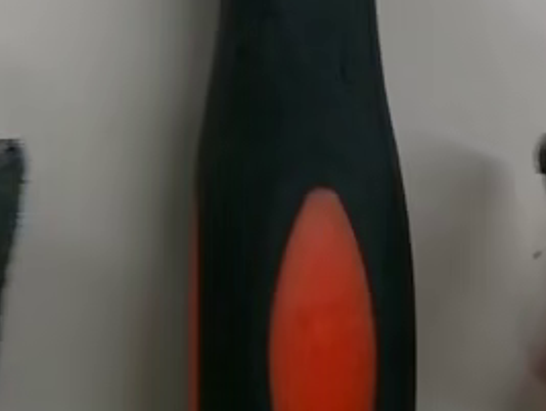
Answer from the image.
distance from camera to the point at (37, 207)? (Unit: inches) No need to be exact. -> I'd estimate 4in.
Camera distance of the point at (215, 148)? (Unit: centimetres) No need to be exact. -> Its depth is about 9cm.
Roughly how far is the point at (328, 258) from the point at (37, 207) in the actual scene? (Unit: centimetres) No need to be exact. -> 4cm or so.
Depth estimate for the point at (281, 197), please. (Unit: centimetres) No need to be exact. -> It's 9cm away.
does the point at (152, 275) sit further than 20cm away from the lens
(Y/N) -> N
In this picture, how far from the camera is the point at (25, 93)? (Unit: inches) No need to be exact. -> Approximately 4in.
